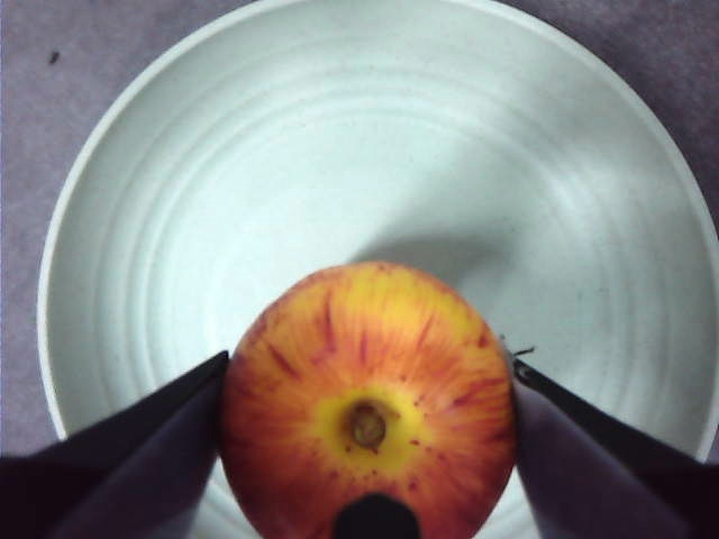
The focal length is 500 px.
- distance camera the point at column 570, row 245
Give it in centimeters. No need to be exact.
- 16 centimeters
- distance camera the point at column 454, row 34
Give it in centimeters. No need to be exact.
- 15 centimeters
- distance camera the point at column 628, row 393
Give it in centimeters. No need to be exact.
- 15 centimeters
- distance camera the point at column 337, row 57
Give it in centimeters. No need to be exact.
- 15 centimeters
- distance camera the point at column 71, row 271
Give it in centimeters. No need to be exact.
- 16 centimeters
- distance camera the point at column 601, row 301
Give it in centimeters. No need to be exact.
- 16 centimeters
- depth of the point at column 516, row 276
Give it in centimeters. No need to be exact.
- 16 centimeters
